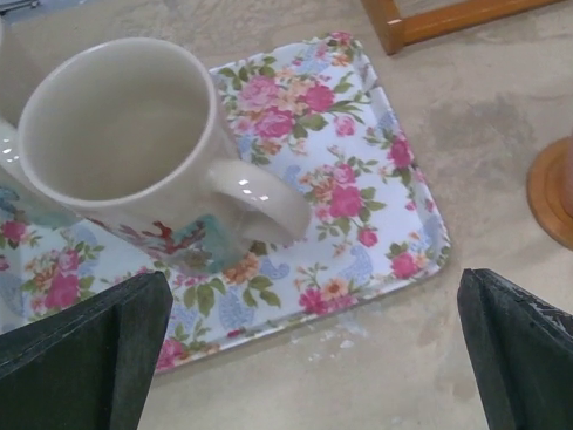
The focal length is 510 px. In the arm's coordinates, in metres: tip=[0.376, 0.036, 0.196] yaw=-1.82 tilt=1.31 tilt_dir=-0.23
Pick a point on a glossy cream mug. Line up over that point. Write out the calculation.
Glossy cream mug: pixel (124, 151)
Where the gripper would land: (354, 373)
Offset right in the image ≈ -0.128 m
Offset up in the image ≈ 0.113 m
Image right, in the arm's axes = (cos(yaw), sin(yaw)) = (cos(-1.82), sin(-1.82)) = (-0.247, -0.969)
Image up, in the arm's axes = (-sin(yaw), cos(yaw)) = (0.969, -0.247)
Move = offset right × image right + offset up × image up = -0.128 × (-0.247, -0.969) + 0.113 × (0.969, -0.247) = (0.141, 0.096) m
New position = tip + move = (0.376, 0.036) + (0.141, 0.096) = (0.517, 0.132) m
Length of the move = √(0.141² + 0.096²) = 0.171 m
Lined up already (within 0.02 m)? 0.171 ≥ 0.02, so no
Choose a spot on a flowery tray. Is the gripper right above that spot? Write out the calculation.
Flowery tray: pixel (314, 127)
Where the gripper would land: (354, 373)
Offset right in the image ≈ -0.027 m
Offset up in the image ≈ 0.177 m
Image right, in the arm's axes = (cos(yaw), sin(yaw)) = (cos(-1.82), sin(-1.82)) = (-0.247, -0.969)
Image up, in the arm's axes = (-sin(yaw), cos(yaw)) = (0.969, -0.247)
Move = offset right × image right + offset up × image up = -0.027 × (-0.247, -0.969) + 0.177 × (0.969, -0.247) = (0.178, -0.018) m
New position = tip + move = (0.376, 0.036) + (0.178, -0.018) = (0.554, 0.018) m
Length of the move = √(0.178² + (-0.018)²) = 0.179 m
Lined up (within 0.02 m)? 0.179 ≥ 0.02, so no
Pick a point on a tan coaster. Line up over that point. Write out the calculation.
Tan coaster: pixel (546, 175)
Where the gripper would land: (354, 373)
Offset right in the image ≈ 0.136 m
Offset up in the image ≈ 0.127 m
Image right, in the arm's axes = (cos(yaw), sin(yaw)) = (cos(-1.82), sin(-1.82)) = (-0.247, -0.969)
Image up, in the arm's axes = (-sin(yaw), cos(yaw)) = (0.969, -0.247)
Move = offset right × image right + offset up × image up = 0.136 × (-0.247, -0.969) + 0.127 × (0.969, -0.247) = (0.089, -0.163) m
New position = tip + move = (0.376, 0.036) + (0.089, -0.163) = (0.465, -0.127) m
Length of the move = √(0.089² + (-0.163)²) = 0.186 m
Lined up already (within 0.02 m)? 0.186 ≥ 0.02, so no
